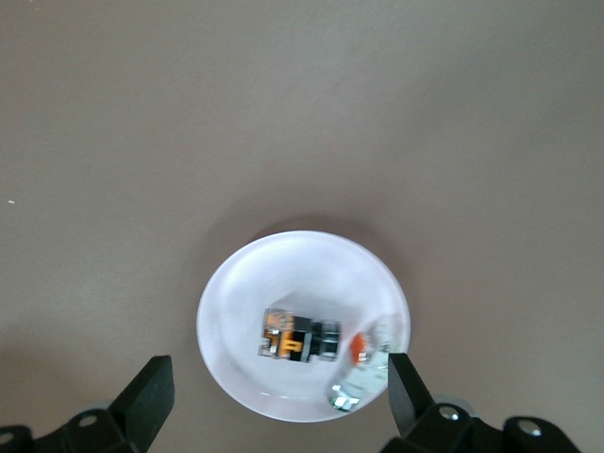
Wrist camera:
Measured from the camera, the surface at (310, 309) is 13.0 inches away.
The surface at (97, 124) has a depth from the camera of 11.9 inches.
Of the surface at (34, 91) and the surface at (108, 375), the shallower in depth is the surface at (34, 91).
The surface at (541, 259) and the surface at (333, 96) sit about 9.0 inches from each other.
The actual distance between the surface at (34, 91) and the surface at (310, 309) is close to 11.6 inches.
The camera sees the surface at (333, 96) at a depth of 11.5 inches.
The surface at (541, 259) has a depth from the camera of 12.5 inches.
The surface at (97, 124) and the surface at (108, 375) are 9.4 inches apart.
